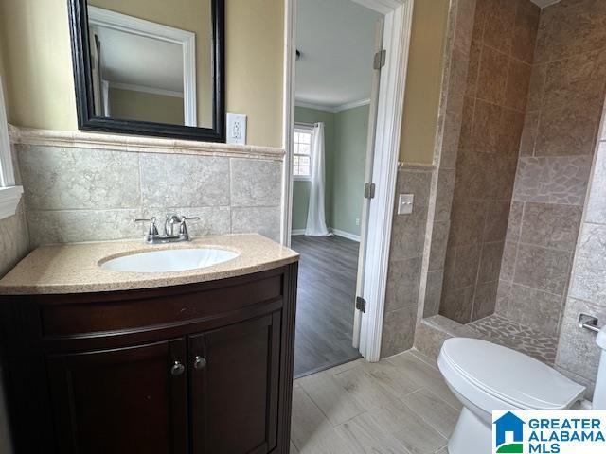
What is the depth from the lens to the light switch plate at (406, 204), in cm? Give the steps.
Opposite edges: (405, 193), (405, 214)
Real size parallel to the image plane ≈ 12.9 cm
Size in pixels = 214 − 193 = 21 px
Focal length ≈ 300 px
Distance from the camera = focal length × real size ÷ size in pixels = 300 × 12.9 ÷ 21 = 184.3 cm
